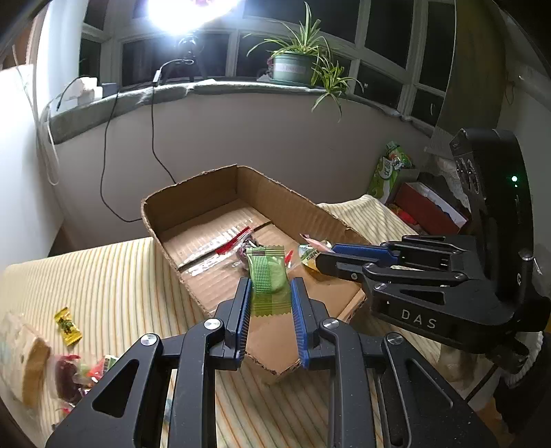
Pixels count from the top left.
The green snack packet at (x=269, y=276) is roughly 2.1 cm across.
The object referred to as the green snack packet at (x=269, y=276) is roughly 4.3 cm long.
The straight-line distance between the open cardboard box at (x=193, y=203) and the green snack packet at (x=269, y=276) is 22.0 cm.
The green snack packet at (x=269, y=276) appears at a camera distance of 12.0 cm.
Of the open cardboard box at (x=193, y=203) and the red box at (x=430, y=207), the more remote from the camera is the red box.
